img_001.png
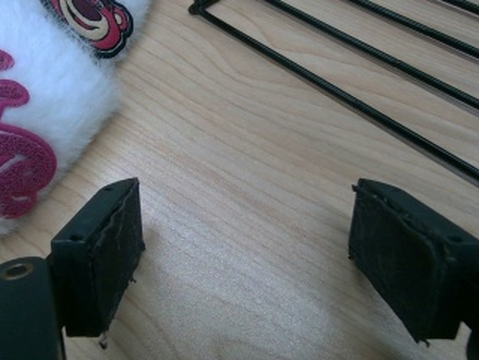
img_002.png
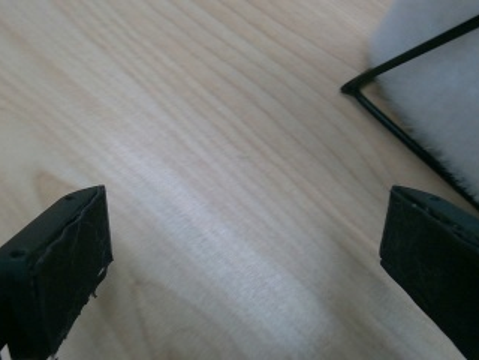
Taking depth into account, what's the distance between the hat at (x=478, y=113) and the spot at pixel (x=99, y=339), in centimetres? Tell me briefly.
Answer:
13.9 cm or so.
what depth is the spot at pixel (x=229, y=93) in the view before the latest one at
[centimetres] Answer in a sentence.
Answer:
Its depth is about 13.9 cm.
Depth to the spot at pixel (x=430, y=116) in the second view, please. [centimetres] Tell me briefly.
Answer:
Depth: 12.4 cm.
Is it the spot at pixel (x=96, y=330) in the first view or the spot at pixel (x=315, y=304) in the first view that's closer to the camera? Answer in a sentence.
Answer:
Pretty sure it's the spot at pixel (x=96, y=330) in the first view.
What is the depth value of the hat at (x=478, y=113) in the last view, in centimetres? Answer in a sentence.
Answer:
Its depth is about 10.8 cm.
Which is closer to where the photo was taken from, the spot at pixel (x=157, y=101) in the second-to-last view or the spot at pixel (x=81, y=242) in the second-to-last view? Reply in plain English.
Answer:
Should be the spot at pixel (x=81, y=242) in the second-to-last view.
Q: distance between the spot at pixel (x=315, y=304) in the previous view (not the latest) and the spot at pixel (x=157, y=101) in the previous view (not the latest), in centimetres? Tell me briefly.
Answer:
Around 9.8 cm, point to point.
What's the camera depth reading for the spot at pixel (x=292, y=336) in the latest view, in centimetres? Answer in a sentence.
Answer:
I'd estimate 10.4 cm.
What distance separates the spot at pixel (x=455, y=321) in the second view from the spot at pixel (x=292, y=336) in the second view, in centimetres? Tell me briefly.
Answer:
Roughly 4.8 cm in a straight line.
